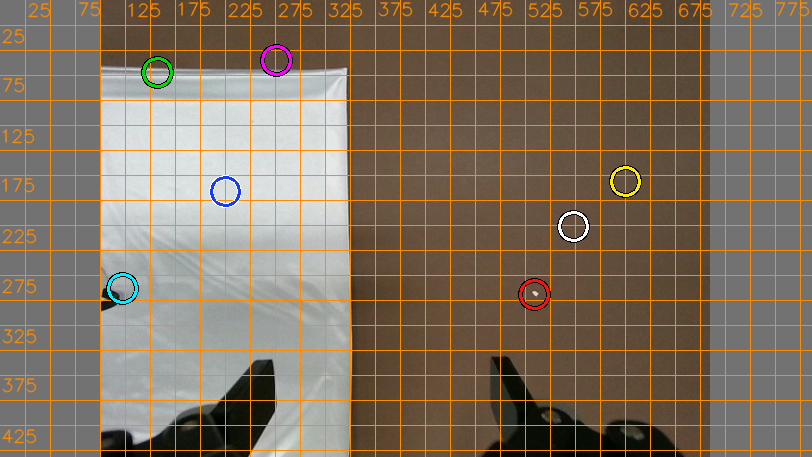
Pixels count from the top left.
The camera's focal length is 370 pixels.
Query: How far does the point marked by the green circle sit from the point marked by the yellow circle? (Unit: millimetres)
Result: About 749 mm.
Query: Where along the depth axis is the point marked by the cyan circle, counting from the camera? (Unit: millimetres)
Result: About 600 mm.
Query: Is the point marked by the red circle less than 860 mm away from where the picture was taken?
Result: Yep.
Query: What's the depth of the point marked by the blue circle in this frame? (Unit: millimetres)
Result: About 583 mm.
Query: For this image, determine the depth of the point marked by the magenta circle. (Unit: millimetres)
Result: About 561 mm.
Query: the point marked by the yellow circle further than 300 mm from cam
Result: Yep.
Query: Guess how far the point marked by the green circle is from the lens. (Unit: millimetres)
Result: About 562 mm.
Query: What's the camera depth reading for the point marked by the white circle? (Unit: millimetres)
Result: About 587 mm.
